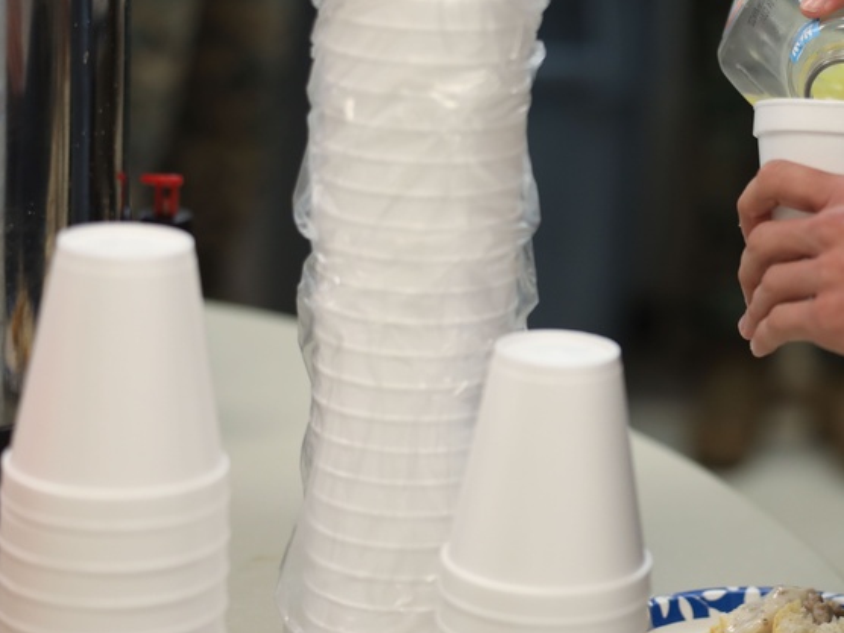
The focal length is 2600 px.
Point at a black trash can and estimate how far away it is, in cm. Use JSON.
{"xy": [592, 111], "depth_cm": 346.2}
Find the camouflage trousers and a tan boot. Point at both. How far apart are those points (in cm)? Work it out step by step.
Camouflage trousers: at (211, 32), depth ≈ 308.2 cm
Tan boot: at (729, 412), depth ≈ 353.7 cm
Gap in the image plane ≈ 79.2 cm
Depth gap = 353.7 - 308.2 = 45.5 cm
Total distance = √(gap in the image plane² + depth gap²) = √(79.2² + 45.5²) = 91.3 cm
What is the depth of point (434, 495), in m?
1.42
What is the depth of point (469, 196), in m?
1.42
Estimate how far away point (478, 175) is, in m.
1.42
